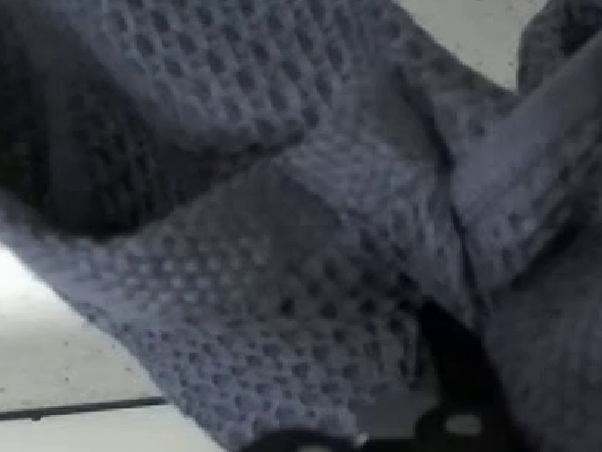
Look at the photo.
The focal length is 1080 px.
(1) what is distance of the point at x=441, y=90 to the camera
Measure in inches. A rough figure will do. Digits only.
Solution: 6
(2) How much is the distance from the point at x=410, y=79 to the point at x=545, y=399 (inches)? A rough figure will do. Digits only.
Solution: 2
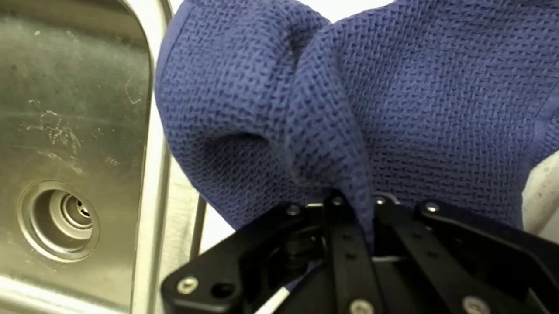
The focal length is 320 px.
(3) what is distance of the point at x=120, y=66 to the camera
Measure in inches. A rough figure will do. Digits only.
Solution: 14
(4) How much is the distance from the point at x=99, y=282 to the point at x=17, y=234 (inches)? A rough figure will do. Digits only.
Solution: 5
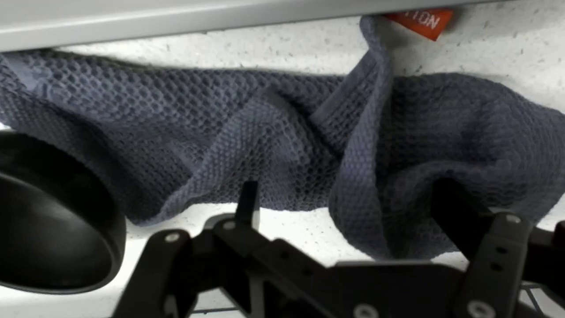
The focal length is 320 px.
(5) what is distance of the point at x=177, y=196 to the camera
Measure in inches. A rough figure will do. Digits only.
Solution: 7
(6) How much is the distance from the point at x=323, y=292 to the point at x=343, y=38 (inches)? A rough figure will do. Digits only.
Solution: 5
